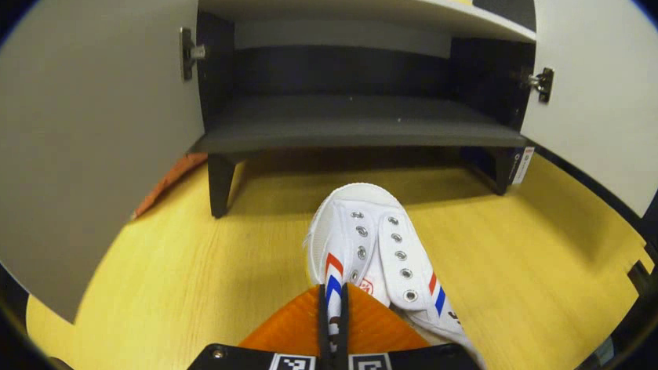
Query: What's the depth to point (234, 66)? Use inches.
Result: 15.4
Query: How far back from point (137, 128) is point (255, 151) along the optical axis? Use inches.
Result: 5.4
Query: closer one? point (445, 332) / point (203, 333)
Result: point (445, 332)
Query: Length of the straight line joining point (445, 332) and point (234, 66)? Use inches.
Result: 19.9
